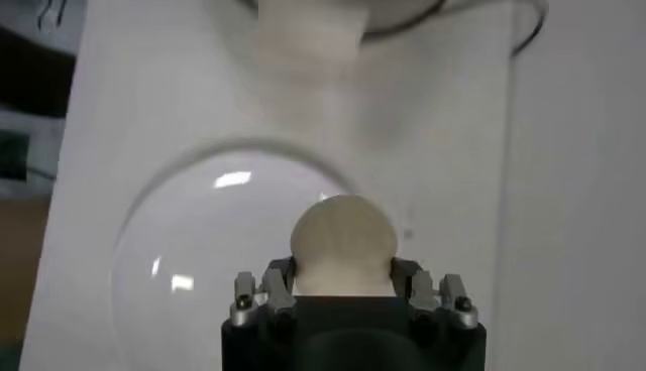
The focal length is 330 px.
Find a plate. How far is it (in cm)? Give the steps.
Position in the image: (192, 252)
Endpoints: (133, 353), (273, 153)
Size in pixels = sqrt((273 - 133)^2 + (353 - 153)^2) = 244 px
Actual size: about 27.8 cm
Depth = focal length * actual size / size in pixels = 330 * 27.8 / 244 = 37.6 cm
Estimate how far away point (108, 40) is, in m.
0.396
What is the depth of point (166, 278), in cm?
38.9
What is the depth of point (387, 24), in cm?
46.9
